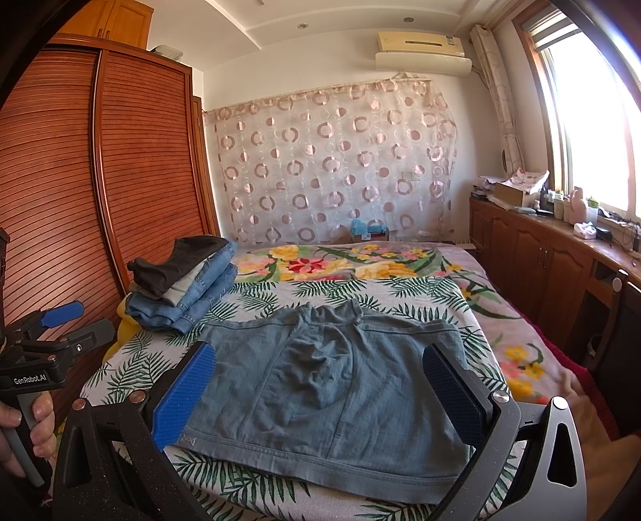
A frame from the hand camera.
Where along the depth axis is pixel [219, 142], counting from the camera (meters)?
About 2.15 m
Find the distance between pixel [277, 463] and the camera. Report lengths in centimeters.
About 15 cm
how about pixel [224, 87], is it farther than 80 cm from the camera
Yes
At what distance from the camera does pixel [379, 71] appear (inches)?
About 65 in
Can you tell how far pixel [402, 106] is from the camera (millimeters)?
About 1754 mm
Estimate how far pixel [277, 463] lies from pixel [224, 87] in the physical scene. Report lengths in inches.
About 114 in
